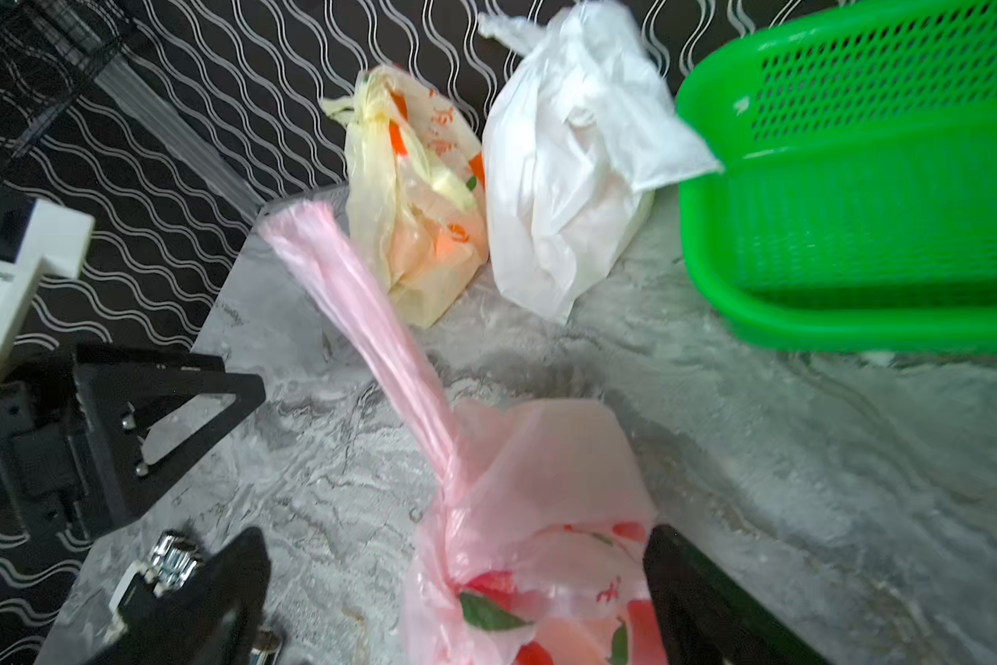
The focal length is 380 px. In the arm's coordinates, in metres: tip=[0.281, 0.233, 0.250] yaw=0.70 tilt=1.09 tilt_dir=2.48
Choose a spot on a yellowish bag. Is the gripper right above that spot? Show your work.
Yellowish bag: pixel (415, 207)
Going straight down, the gripper lands at: (584, 588)
Offset right in the image ~ -0.103 m
Offset up in the image ~ 0.301 m
Image right, in the arm's axes = (cos(yaw), sin(yaw)) = (cos(0.70), sin(0.70)) = (0.765, 0.644)
Image up, in the arm's axes = (-sin(yaw), cos(yaw)) = (-0.644, 0.765)
Move = offset right * image right + offset up * image up = -0.103 * (0.765, 0.644) + 0.301 * (-0.644, 0.765) = (-0.273, 0.164) m
New position = tip + move = (0.281, 0.233) + (-0.273, 0.164) = (0.008, 0.397) m
Length of the move = sqrt((-0.273)**2 + 0.164**2) = 0.318 m
Lined up (within 0.02 m)? 0.318 >= 0.02, so no
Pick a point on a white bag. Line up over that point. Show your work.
White bag: pixel (586, 141)
Going straight down, the gripper lands at: (584, 588)
Offset right in the image ~ 0.064 m
Offset up in the image ~ 0.277 m
Image right, in the arm's axes = (cos(yaw), sin(yaw)) = (cos(0.70), sin(0.70)) = (0.765, 0.644)
Image up, in the arm's axes = (-sin(yaw), cos(yaw)) = (-0.644, 0.765)
Move = offset right * image right + offset up * image up = 0.064 * (0.765, 0.644) + 0.277 * (-0.644, 0.765) = (-0.129, 0.253) m
New position = tip + move = (0.281, 0.233) + (-0.129, 0.253) = (0.152, 0.486) m
Length of the move = sqrt((-0.129)**2 + 0.253**2) = 0.284 m
Lined up before moving (within 0.02 m)? 0.284 >= 0.02, so no
